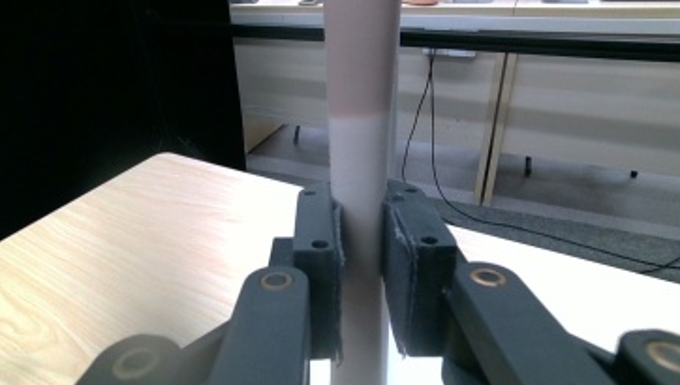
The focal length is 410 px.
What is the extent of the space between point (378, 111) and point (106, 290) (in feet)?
1.561

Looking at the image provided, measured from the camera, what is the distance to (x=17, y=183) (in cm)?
122.6

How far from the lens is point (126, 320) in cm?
41.5

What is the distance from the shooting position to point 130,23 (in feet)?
4.551

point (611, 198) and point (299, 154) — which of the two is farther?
point (299, 154)

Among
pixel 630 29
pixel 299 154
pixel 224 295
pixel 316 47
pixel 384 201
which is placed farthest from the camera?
pixel 299 154

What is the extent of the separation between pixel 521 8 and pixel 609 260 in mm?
907

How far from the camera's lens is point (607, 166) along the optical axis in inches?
57.20

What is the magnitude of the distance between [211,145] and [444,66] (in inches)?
36.54

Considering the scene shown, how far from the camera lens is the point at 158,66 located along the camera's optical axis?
1.478 m

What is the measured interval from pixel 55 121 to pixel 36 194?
0.248 metres

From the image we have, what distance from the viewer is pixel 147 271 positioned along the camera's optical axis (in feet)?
1.561

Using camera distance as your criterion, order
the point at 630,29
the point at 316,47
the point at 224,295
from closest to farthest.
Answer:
the point at 224,295 → the point at 630,29 → the point at 316,47

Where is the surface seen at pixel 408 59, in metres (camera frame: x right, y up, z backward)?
(0.243, 0.478, -1.473)

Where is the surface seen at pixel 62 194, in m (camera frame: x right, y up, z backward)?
(-0.962, -0.007, -1.363)

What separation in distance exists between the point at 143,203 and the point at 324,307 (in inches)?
23.64

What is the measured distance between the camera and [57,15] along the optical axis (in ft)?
4.062

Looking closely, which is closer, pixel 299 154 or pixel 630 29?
pixel 630 29

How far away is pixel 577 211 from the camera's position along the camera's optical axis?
5.513 ft

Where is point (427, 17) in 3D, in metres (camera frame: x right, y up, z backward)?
(0.269, 0.541, -1.273)

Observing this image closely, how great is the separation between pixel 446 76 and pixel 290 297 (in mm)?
1514

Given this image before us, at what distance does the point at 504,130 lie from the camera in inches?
59.41

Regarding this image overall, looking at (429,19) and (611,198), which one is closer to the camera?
(429,19)
